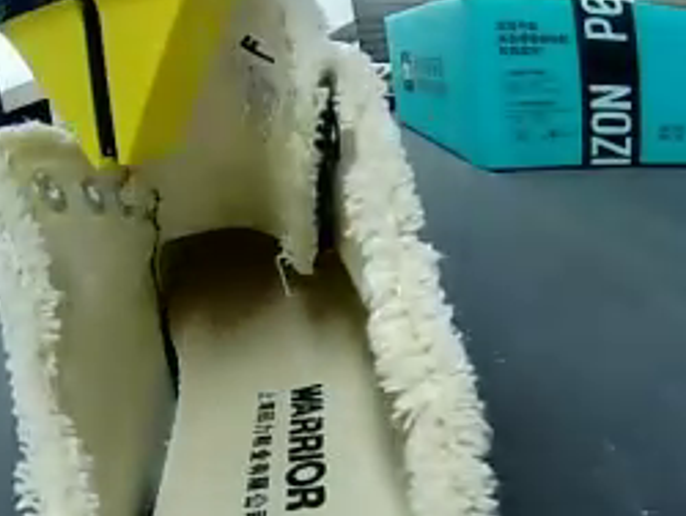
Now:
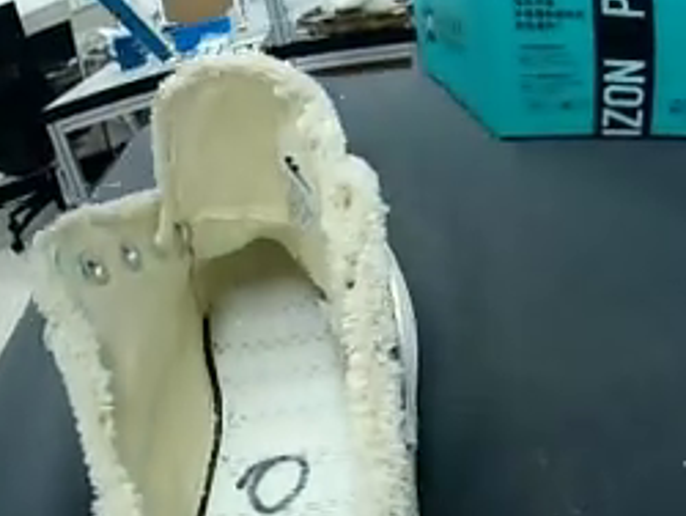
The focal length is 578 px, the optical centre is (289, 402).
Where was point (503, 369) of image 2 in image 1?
[528, 370]
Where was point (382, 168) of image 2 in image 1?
hidden
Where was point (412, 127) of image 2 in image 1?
hidden
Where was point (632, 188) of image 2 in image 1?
[629, 206]
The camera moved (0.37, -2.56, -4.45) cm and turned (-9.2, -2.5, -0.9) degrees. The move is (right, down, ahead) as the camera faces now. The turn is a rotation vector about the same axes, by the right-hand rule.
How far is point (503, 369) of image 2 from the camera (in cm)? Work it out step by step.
Same point in image 1: (528, 370)
Lens distortion: too large to triangulate
Estimated depth ≈ 22.4 cm
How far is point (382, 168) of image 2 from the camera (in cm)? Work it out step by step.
Same point in image 1: hidden, so can't triangulate
Estimated depth ≈ 39.8 cm
